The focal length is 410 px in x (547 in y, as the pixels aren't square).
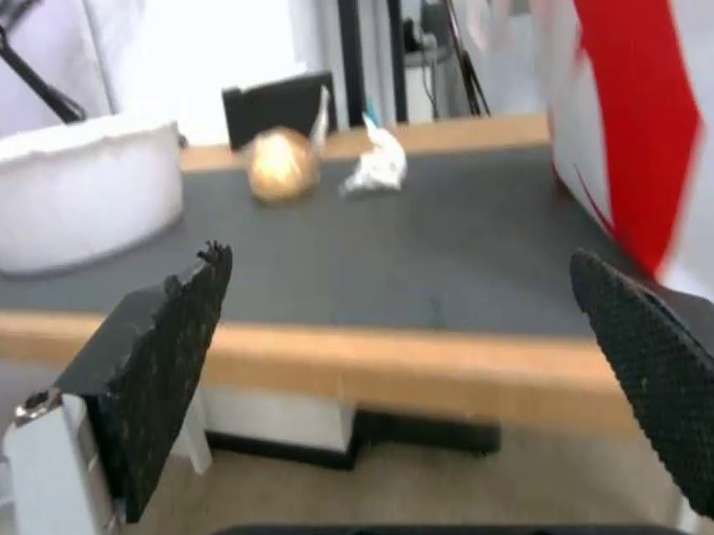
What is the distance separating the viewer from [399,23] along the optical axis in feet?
5.00

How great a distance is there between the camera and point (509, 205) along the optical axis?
1.356 ft

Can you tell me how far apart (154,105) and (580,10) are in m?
1.07

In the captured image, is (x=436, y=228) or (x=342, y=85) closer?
(x=436, y=228)

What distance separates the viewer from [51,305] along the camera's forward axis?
0.39 m

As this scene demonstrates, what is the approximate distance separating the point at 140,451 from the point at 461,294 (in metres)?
0.25

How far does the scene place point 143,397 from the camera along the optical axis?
8.3 cm

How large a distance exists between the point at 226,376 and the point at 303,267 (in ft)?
0.33

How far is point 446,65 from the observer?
7.877 feet

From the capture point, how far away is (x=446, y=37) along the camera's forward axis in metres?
2.59

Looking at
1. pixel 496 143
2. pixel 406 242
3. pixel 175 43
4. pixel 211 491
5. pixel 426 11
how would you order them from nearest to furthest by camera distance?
pixel 406 242
pixel 496 143
pixel 175 43
pixel 211 491
pixel 426 11

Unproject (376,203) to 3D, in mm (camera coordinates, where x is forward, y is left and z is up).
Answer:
(473, -23, 55)

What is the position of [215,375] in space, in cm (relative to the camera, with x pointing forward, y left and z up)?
(31.5, 10.8, -6.2)

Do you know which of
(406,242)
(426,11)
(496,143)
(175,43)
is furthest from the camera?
(426,11)

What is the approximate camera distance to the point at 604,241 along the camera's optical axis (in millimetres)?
324

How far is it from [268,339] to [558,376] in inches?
7.53

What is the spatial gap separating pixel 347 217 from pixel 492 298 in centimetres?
20.2

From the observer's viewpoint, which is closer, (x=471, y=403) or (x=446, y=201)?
(x=471, y=403)

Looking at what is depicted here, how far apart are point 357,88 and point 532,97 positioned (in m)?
2.25

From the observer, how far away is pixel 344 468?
1236mm

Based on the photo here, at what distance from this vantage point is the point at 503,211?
0.40m

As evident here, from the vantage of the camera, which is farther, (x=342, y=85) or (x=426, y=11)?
(x=426, y=11)

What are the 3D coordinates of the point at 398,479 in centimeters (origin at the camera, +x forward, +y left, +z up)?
(117.7, -11.9, -45.7)
